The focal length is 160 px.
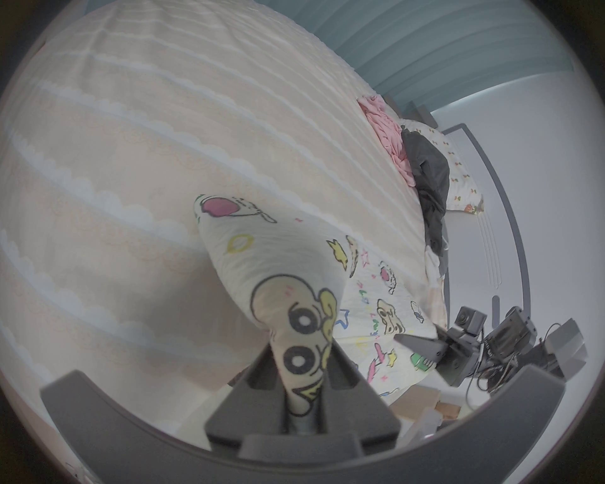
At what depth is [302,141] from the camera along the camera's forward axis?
0.202m

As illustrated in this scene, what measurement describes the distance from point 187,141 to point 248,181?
69 mm

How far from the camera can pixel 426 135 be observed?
2.412 ft

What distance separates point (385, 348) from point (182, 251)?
0.690 feet

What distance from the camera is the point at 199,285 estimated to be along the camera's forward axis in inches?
4.14

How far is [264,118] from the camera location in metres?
0.170

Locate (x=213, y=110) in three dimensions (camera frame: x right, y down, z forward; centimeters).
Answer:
(-9.4, -14.0, 13.1)

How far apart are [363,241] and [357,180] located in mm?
112

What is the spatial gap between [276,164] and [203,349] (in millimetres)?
186

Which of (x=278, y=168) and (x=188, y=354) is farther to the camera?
(x=278, y=168)

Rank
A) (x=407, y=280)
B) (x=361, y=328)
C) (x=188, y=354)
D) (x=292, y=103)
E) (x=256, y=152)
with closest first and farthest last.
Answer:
(x=188, y=354) < (x=361, y=328) < (x=256, y=152) < (x=292, y=103) < (x=407, y=280)

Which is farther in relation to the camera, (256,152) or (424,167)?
(424,167)

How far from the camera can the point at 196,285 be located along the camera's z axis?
104 mm

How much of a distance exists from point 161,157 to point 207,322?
5.36 inches

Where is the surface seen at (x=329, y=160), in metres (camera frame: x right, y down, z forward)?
(0.042, -0.124, 0.231)

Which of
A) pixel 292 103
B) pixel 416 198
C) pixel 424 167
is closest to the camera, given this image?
pixel 292 103

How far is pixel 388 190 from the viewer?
1.170 ft

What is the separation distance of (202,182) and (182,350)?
0.129m

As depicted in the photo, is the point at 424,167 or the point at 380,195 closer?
the point at 380,195

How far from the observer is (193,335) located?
0.309 ft

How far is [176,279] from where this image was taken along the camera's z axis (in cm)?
9.6

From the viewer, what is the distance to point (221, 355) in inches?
3.99

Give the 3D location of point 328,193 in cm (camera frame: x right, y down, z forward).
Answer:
(3.4, -6.4, 21.1)
